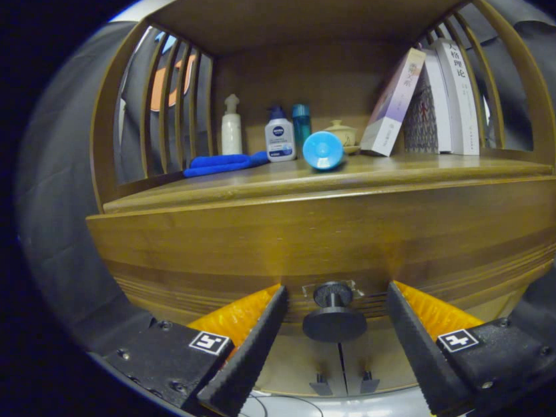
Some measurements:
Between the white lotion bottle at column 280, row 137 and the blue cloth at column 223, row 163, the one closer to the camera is the blue cloth.
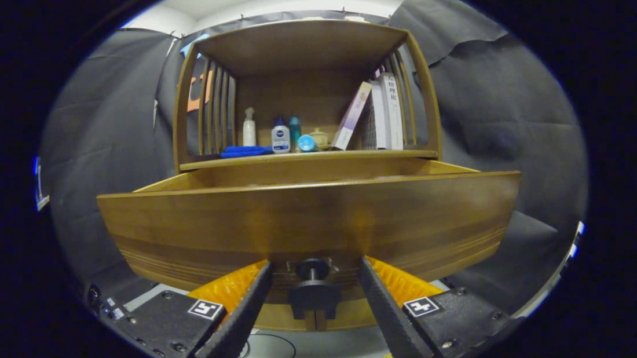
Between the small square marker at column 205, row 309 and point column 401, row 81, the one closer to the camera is the small square marker at column 205, row 309.
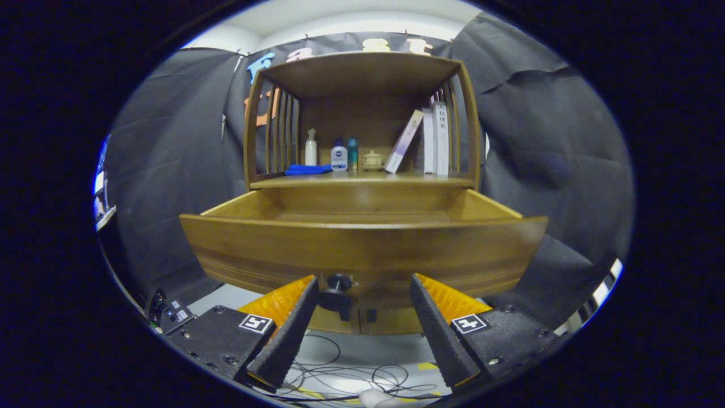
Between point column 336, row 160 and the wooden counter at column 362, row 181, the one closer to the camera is the wooden counter at column 362, row 181.
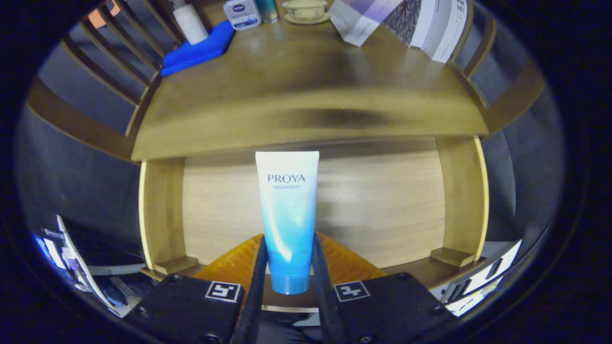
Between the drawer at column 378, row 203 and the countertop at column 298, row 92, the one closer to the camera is the countertop.
